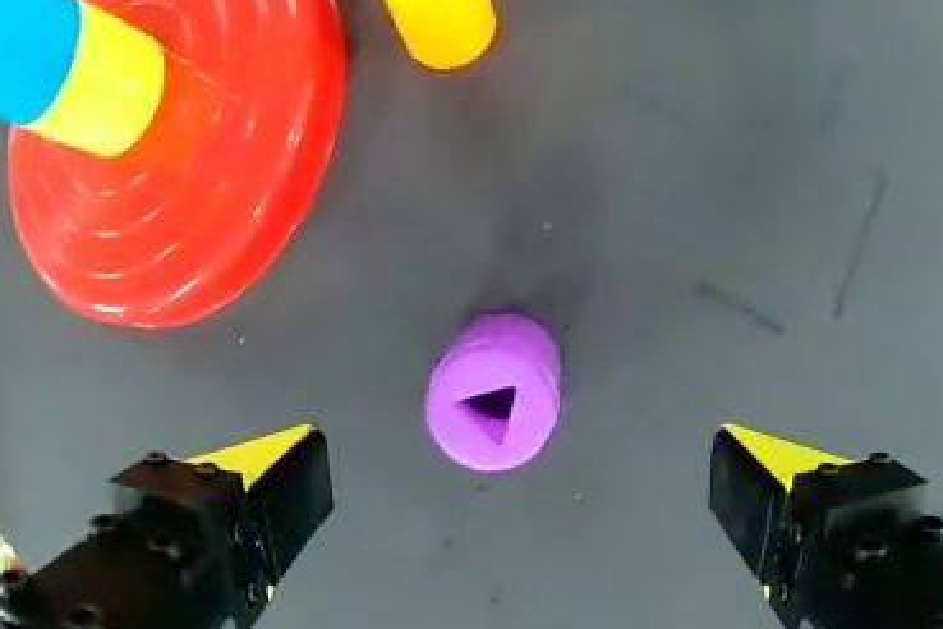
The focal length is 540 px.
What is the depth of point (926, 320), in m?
0.175
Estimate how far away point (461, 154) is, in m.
0.175
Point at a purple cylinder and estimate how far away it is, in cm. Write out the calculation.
Pixel: (497, 384)
Endpoints: (428, 393), (558, 393)
Size in pixels = 558 - 428 = 130 px
Physical size ≈ 3.0 cm
Depth = focal length × physical size / size in pixels = 540 × 3.0 / 130 = 12.5 cm
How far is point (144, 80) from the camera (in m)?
0.141
